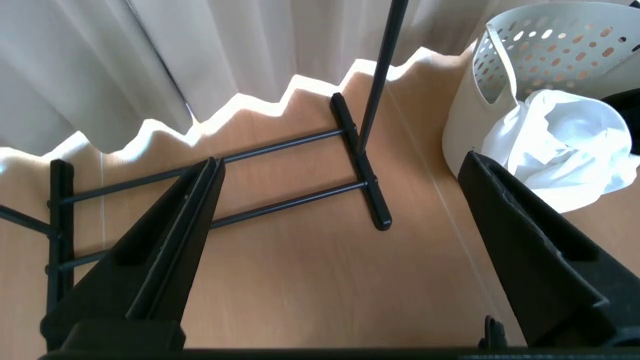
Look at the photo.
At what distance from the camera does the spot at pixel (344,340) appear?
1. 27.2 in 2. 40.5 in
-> 1.
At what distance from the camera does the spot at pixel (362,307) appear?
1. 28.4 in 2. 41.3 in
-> 1.
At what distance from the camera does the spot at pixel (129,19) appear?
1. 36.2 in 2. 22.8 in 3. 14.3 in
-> 2.
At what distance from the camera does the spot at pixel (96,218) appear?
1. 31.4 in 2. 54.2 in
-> 1.
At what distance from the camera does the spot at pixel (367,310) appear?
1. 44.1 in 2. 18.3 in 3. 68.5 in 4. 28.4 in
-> 4.
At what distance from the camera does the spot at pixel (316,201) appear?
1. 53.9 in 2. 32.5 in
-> 2.
